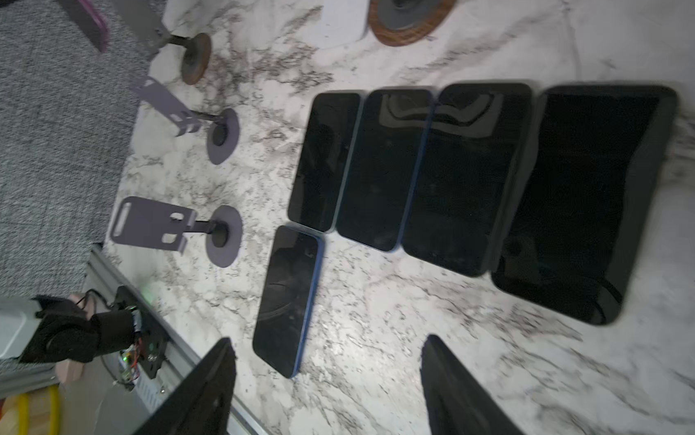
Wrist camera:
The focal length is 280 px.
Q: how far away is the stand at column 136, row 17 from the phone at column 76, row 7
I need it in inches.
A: 4.9
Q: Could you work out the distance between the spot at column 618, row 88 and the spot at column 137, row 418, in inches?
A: 27.4
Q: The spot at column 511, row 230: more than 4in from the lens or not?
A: Yep.
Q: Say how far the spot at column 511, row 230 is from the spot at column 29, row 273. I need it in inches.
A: 35.4
